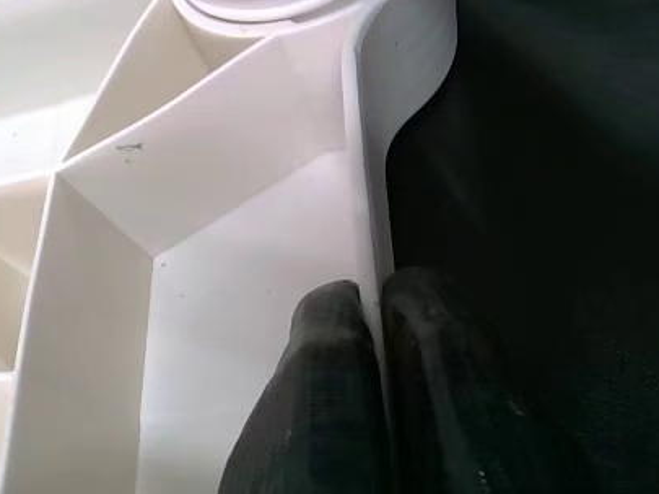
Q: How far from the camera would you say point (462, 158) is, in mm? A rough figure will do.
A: 130 millimetres
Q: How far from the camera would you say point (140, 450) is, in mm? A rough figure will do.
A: 131 millimetres
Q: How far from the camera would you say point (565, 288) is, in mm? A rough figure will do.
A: 114 millimetres
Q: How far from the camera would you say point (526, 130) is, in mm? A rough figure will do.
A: 131 millimetres
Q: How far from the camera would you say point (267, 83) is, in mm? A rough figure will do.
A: 133 millimetres
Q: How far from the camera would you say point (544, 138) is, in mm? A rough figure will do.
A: 129 millimetres
